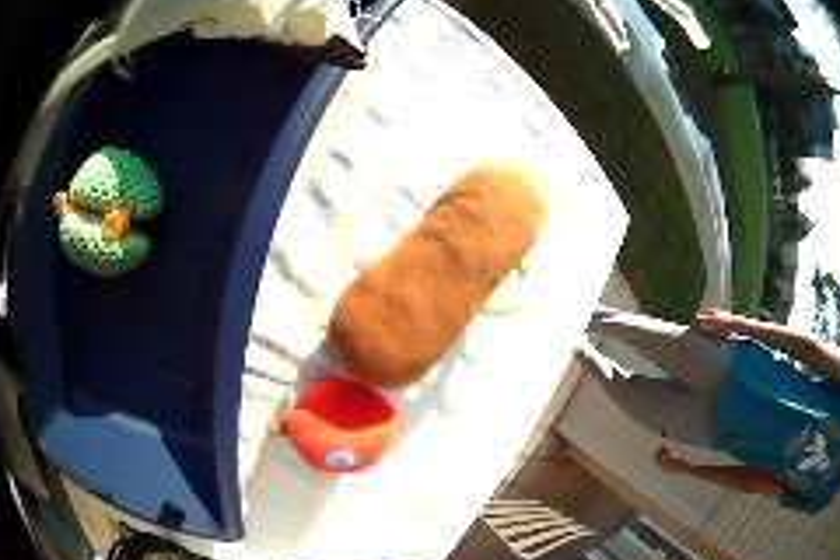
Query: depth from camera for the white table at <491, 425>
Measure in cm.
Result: Approx. 33 cm.
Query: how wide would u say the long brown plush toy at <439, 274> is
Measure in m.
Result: Approx. 0.07 m.
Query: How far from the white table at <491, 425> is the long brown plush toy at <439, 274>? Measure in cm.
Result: Approx. 24 cm.
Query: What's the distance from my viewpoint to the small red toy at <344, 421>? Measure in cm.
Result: Approx. 18 cm.
